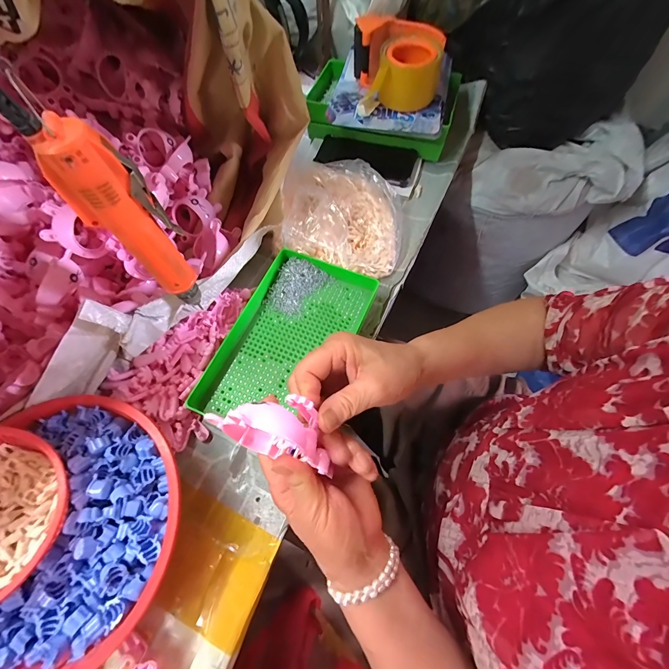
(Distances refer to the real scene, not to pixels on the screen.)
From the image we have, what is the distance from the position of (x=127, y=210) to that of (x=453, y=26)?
0.55 metres

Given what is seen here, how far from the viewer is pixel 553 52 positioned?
1.501 feet

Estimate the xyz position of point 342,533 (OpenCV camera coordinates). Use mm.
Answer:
(6, 144, 232)

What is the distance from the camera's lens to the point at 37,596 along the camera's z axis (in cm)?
25.8

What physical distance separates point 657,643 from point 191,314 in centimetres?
45.3

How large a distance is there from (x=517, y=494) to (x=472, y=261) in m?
0.67

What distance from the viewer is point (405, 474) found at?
1.461 ft

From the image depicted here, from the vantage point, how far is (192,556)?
33.7 cm

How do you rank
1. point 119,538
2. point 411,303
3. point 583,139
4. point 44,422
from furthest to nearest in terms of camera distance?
point 411,303
point 583,139
point 44,422
point 119,538

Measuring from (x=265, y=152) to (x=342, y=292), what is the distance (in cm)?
23.4

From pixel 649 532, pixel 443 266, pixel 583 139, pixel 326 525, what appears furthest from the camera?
pixel 443 266

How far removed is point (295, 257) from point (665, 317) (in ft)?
1.25

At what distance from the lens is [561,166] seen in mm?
576

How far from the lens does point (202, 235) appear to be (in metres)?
0.44

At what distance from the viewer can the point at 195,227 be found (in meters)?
0.46

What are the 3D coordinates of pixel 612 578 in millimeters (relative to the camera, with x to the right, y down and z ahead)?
(157, 138, 181)

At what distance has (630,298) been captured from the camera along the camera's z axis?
0.902 ft

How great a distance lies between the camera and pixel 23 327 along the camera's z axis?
1.271 feet

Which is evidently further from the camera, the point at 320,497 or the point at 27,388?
the point at 27,388

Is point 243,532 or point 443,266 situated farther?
point 443,266

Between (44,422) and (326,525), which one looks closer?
(326,525)

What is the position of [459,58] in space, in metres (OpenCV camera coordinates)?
(0.207, -0.458, 0.532)

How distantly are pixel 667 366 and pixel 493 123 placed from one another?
1.780 feet
